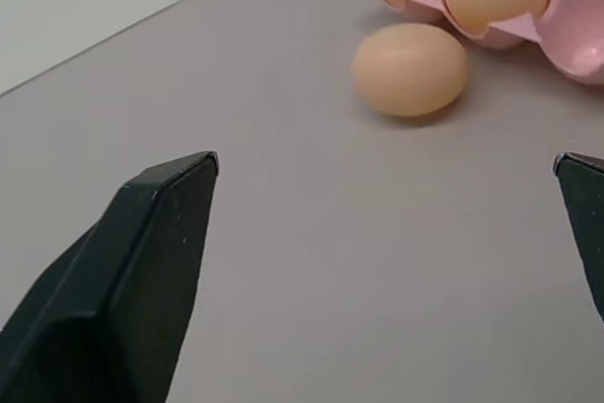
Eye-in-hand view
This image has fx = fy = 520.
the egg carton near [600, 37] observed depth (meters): 0.213
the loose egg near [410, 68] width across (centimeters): 5.0
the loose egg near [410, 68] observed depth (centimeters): 21.0
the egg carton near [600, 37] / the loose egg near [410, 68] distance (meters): 0.081
